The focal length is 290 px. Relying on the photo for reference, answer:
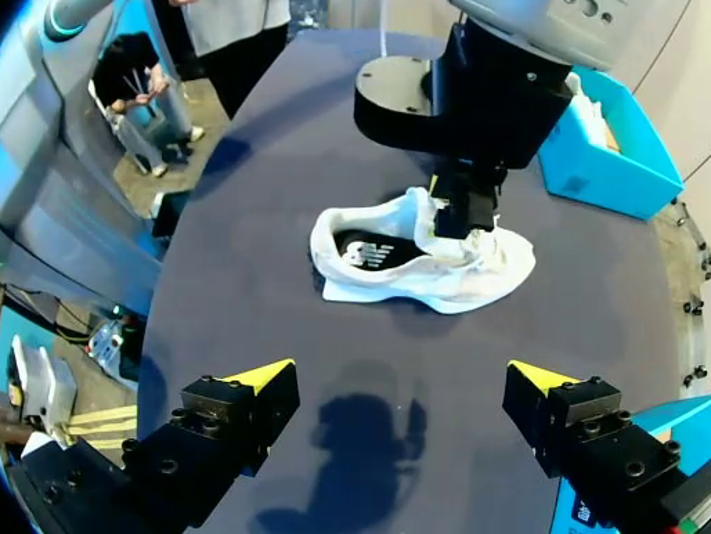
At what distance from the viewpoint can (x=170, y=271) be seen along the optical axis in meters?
0.410

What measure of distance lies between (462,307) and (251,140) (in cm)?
47.9

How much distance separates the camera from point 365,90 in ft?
0.457

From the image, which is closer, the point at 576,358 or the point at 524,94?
the point at 524,94

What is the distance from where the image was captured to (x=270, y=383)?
97 mm

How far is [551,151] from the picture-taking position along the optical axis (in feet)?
1.359

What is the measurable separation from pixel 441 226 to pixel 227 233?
34.0 centimetres

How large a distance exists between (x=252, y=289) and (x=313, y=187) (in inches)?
7.25

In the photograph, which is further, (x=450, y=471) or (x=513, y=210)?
(x=513, y=210)

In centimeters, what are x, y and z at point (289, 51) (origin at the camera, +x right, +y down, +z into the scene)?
(-21.4, -59.9, 64.9)

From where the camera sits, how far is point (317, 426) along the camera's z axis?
0.321m

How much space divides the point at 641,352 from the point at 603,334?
11.0 cm

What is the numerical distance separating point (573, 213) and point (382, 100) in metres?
0.466

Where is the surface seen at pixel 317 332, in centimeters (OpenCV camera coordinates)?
(-5.0, 8.3, 36.6)

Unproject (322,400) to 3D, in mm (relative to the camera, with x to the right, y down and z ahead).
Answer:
(-45, 164, 333)

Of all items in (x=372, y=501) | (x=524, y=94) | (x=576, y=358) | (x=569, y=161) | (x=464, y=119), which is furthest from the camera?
(x=569, y=161)

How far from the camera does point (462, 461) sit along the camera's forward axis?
28.9 centimetres

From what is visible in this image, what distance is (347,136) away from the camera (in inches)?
19.34

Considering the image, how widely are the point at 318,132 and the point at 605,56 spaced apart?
0.499 meters

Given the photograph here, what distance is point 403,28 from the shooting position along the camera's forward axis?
4.824 feet

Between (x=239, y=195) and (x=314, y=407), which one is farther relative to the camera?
(x=239, y=195)

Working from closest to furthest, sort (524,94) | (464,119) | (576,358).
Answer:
(524,94), (464,119), (576,358)

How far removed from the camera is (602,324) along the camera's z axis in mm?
333
